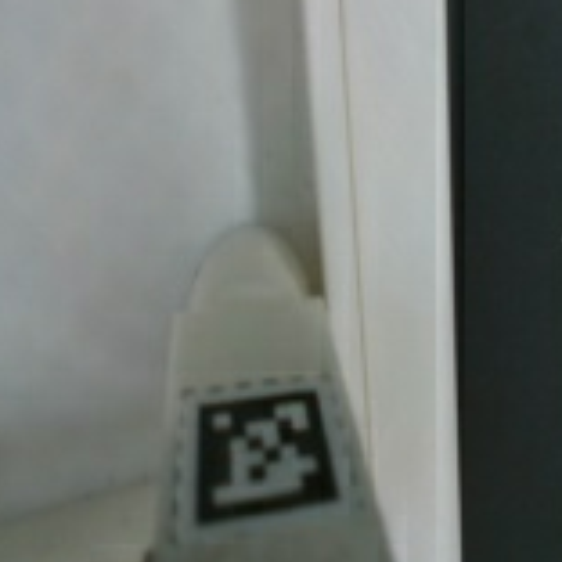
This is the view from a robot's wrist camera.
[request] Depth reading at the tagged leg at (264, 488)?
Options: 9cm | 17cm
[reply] 9cm
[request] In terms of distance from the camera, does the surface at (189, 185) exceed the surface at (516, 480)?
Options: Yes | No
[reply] No
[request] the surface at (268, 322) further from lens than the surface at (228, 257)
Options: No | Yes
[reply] No
